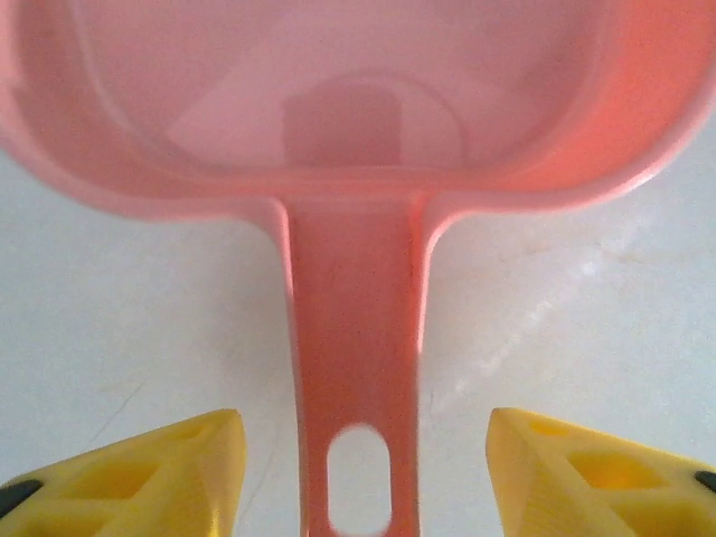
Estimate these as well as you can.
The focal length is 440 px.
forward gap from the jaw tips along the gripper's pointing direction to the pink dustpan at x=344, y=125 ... 0.040 meters
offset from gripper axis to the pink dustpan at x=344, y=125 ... left: 0.005 meters and up: 0.057 meters
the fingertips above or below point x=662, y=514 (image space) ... above
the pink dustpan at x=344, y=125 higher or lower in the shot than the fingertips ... higher
